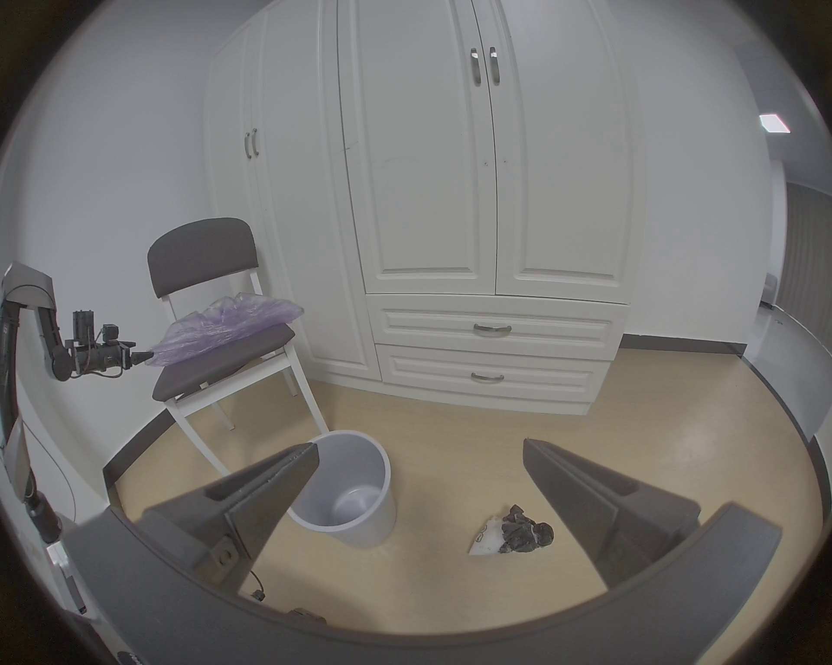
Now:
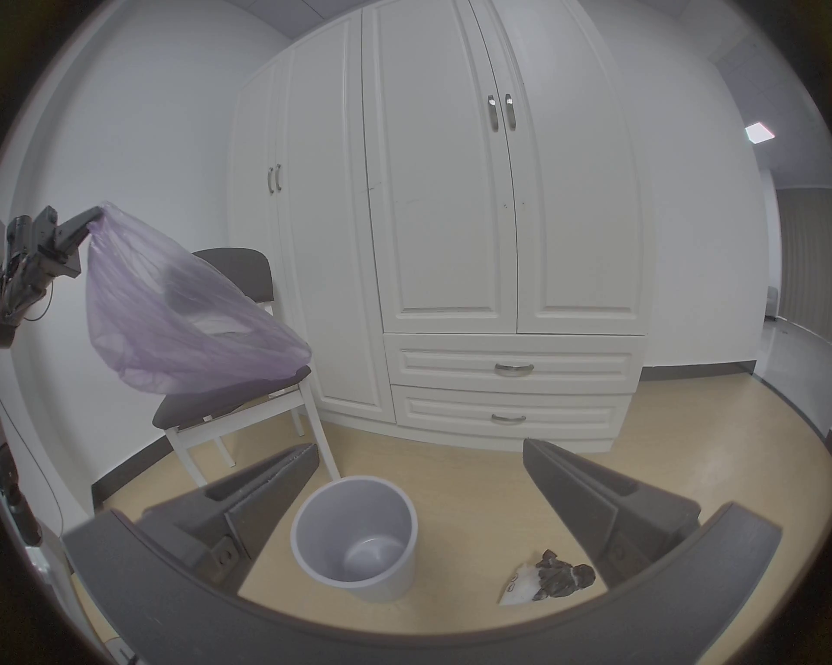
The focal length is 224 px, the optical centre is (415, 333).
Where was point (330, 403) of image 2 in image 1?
[319, 362]
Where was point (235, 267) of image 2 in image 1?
[217, 237]
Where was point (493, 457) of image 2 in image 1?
[473, 414]
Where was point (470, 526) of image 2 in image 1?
[447, 477]
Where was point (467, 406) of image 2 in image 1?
[447, 364]
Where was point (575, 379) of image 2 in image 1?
[553, 343]
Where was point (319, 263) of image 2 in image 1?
[299, 226]
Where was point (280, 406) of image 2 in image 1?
[272, 367]
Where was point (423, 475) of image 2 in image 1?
[406, 429]
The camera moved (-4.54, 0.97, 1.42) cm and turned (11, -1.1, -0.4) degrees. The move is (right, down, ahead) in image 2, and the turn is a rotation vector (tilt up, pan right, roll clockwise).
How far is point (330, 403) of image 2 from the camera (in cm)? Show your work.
Match in image 1: (319, 362)
Lens distortion: small
With the camera's turn undone = (319, 362) rotated by (-11, 1.1, 0.4) degrees = (320, 406)
Parallax in x = 320 − 330 = -10 px
Pixels from centre = 320 − 415 = -95 px
Depth = (focal length × move right − pixels from centre × move ahead) ÷ parallax = (224 × (-4.54) − (-95) × 1.42) ÷ (-10) = (-1016.96 − (-134.9)) ÷ (-10) = -882.06 ÷ (-10) = 88.2 cm
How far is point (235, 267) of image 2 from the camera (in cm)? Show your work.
Match in image 1: (217, 237)
Lens distortion: too large to triangulate
Estimated depth ≈ 61.6 cm
